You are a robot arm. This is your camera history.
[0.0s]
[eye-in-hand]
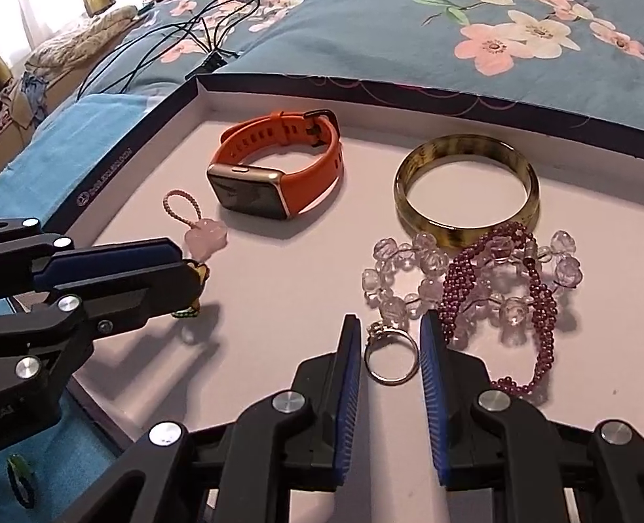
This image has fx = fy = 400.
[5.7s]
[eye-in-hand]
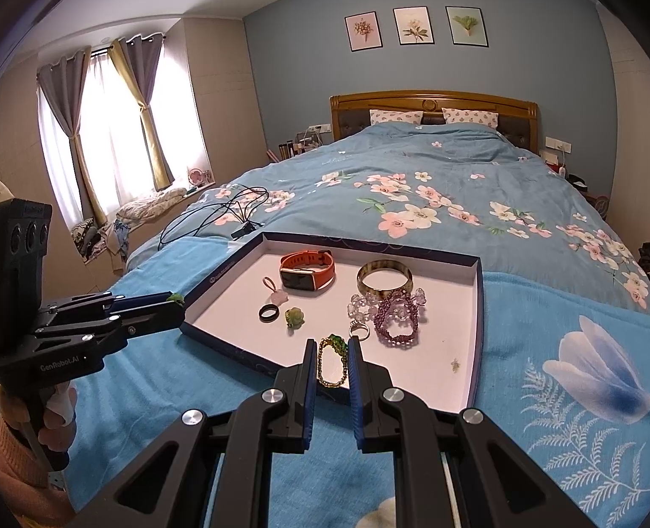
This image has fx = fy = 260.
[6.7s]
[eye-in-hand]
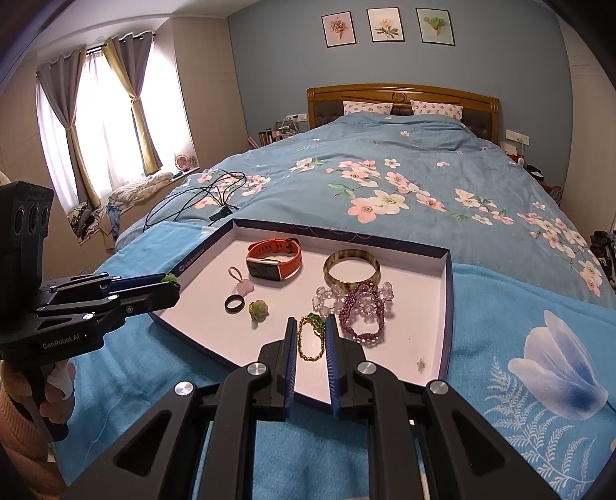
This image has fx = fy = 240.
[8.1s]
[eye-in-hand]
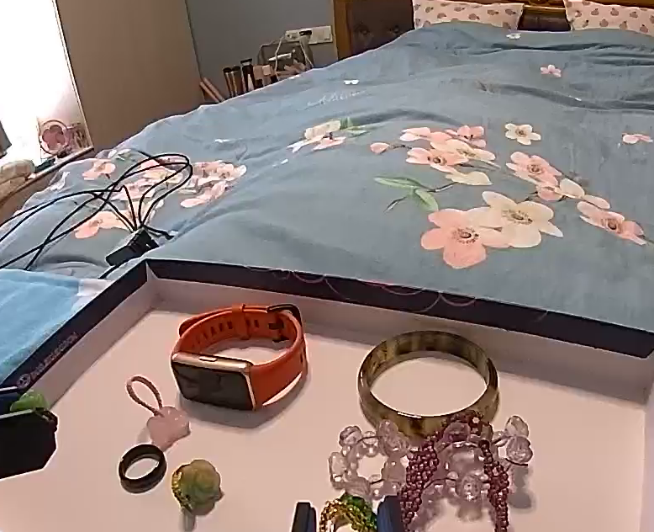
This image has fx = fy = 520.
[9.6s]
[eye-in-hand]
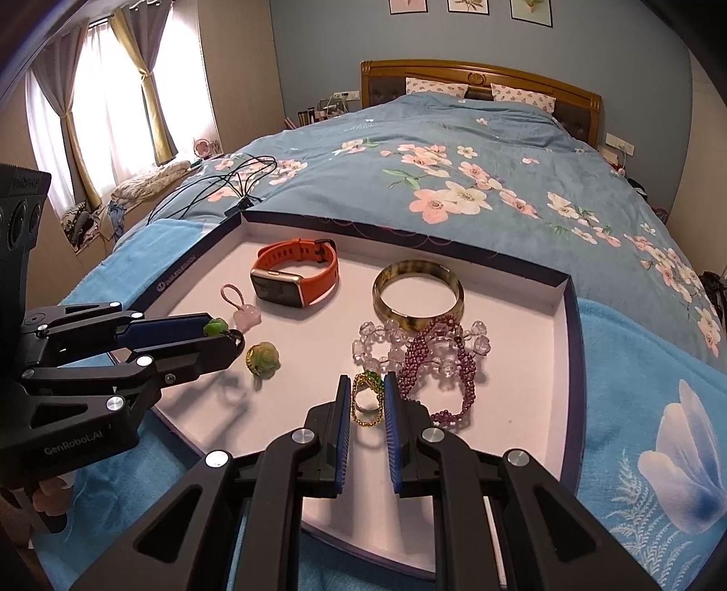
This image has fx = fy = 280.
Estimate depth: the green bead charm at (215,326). Maybe 5.5 inches.
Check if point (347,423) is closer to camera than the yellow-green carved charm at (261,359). Yes.
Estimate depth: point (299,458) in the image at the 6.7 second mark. 4.8 inches from the camera.
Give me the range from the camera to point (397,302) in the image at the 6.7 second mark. The camera is 8.6 inches from point (397,302) in the image at the 6.7 second mark.
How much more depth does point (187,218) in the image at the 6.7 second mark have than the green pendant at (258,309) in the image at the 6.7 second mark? Depth difference is 19.1 inches.
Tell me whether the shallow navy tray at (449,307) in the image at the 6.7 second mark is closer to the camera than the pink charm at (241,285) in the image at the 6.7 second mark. Yes.
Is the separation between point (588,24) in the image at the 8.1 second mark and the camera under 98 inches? Yes.
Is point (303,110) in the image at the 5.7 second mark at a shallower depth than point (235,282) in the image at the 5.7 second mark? No.
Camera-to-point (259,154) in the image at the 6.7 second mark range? Looks like 45.7 inches.
